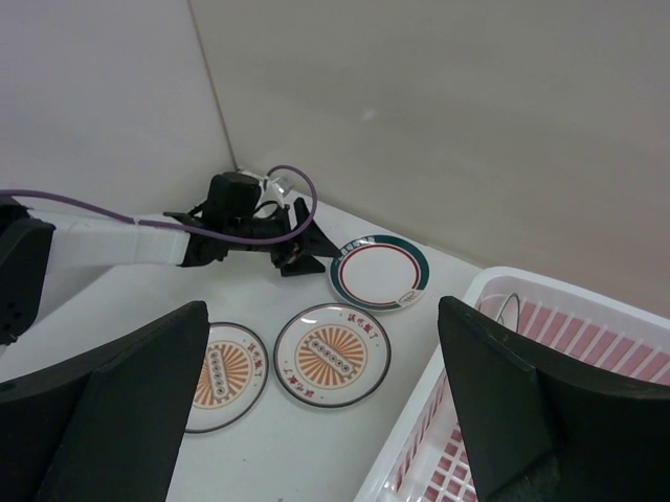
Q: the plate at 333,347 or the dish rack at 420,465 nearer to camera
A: dish rack
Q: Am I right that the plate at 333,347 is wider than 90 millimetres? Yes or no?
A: Yes.
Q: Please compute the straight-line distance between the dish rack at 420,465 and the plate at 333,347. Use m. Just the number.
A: 0.208
